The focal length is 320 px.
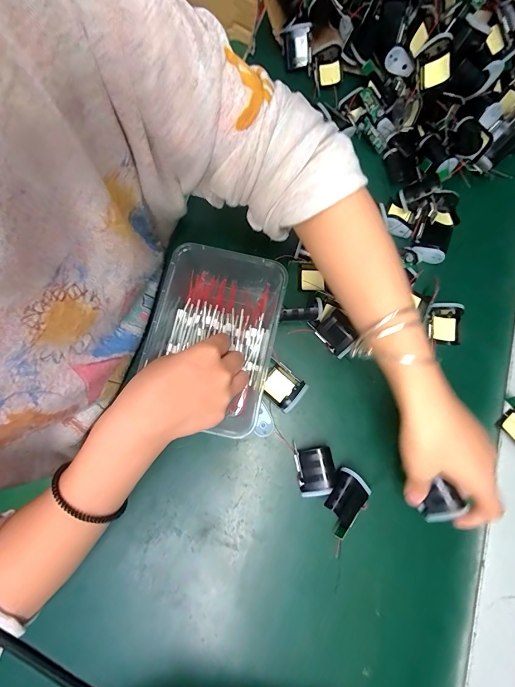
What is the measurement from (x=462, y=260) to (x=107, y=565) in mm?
530

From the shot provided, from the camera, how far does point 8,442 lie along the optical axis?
0.265 metres

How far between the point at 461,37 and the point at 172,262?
39.2 centimetres

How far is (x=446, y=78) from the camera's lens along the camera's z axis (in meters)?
0.351

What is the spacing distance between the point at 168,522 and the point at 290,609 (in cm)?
13.4

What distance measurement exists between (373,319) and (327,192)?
99mm

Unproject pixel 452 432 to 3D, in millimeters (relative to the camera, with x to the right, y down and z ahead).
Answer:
(144, 66, 239)

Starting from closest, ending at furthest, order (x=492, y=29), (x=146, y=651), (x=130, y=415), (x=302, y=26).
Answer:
(x=130, y=415) → (x=146, y=651) → (x=492, y=29) → (x=302, y=26)

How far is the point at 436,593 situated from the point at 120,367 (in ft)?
1.176

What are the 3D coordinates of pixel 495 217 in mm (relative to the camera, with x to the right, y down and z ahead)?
(302, -159, 409)

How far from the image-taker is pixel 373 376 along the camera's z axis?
1.127ft

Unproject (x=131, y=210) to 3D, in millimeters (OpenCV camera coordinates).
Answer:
(-104, -109, 265)

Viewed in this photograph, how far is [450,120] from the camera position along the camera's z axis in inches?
13.92

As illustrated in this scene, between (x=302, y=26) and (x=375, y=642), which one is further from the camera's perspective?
(x=302, y=26)

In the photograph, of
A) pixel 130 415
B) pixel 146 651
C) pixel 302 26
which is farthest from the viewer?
pixel 302 26

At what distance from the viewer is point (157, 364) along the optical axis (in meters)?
0.246

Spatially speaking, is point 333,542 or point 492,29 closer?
point 333,542

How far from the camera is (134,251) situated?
0.860ft

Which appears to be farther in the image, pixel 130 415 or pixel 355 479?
pixel 355 479

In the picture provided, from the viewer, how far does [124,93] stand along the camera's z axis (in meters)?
0.189

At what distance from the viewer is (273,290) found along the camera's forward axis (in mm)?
351

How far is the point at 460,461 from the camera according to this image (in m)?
0.241

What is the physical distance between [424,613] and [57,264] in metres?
0.419
